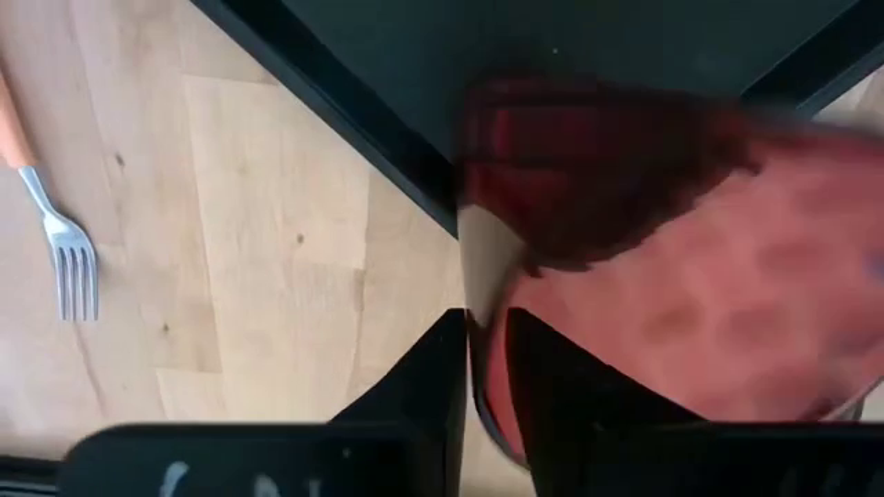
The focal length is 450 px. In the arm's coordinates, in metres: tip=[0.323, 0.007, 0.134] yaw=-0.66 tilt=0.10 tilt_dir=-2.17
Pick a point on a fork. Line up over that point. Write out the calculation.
Fork: pixel (75, 262)
Where the gripper would land: (465, 180)
Error right in the image: about -0.227 m
Error up in the image: about -0.050 m
Image right, in the arm's axes = (cos(yaw), sin(yaw)) = (cos(-0.66), sin(-0.66)) = (0.790, -0.613)
Image up, in the arm's axes = (-sin(yaw), cos(yaw)) = (0.613, 0.790)
Move = error right * image right + error up * image up = -0.227 * (0.790, -0.613) + (-0.050) * (0.613, 0.790) = (-0.210, 0.100) m
Target = tip + move = (0.323, 0.007) + (-0.210, 0.100) = (0.113, 0.107) m
Length of the move = sqrt((-0.210)^2 + 0.100^2) = 0.233 m
Lined up to begin with (within 0.02 m)? 0.233 >= 0.02, so no
